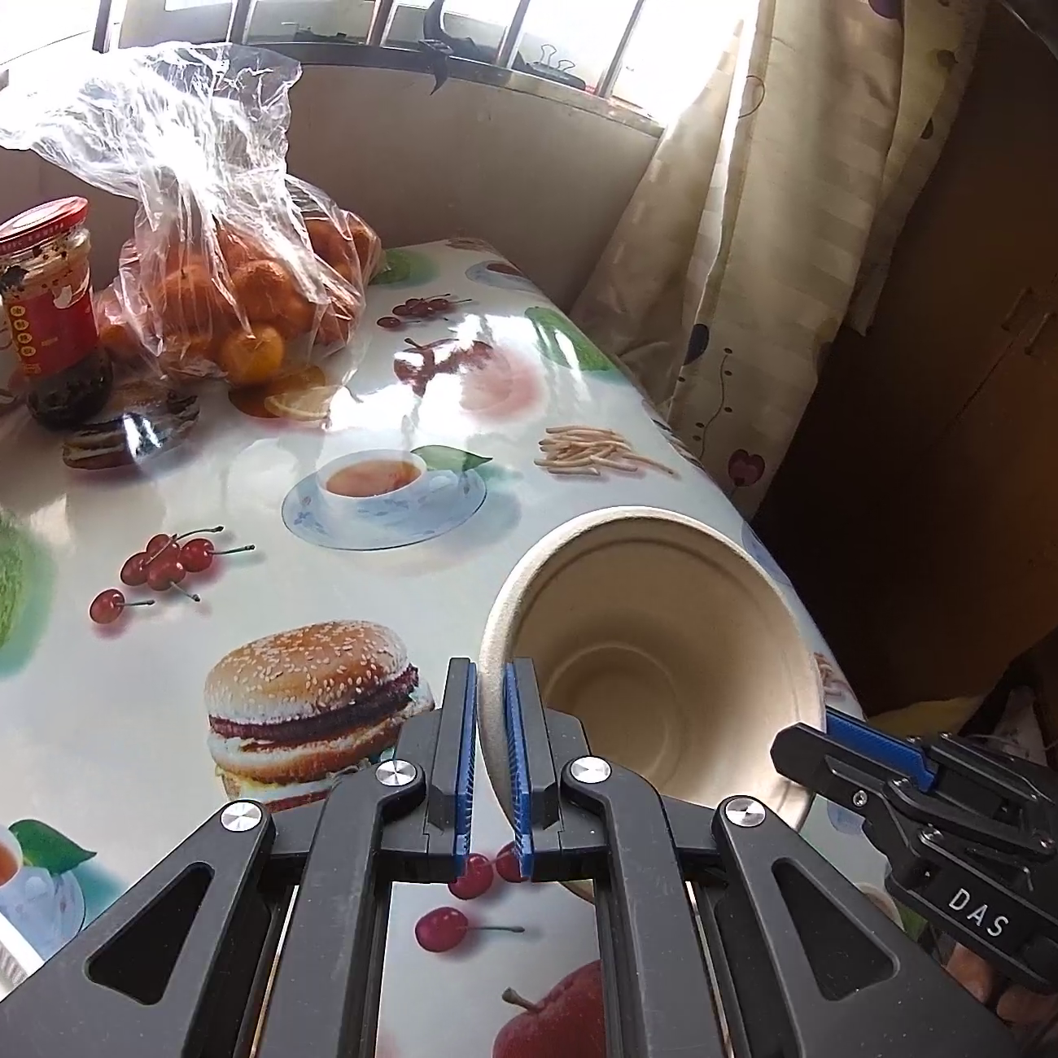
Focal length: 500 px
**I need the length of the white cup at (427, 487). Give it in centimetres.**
7.5 cm

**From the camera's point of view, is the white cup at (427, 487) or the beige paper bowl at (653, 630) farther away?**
the white cup

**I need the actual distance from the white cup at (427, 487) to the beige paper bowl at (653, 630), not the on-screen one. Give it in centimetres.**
14.6 cm

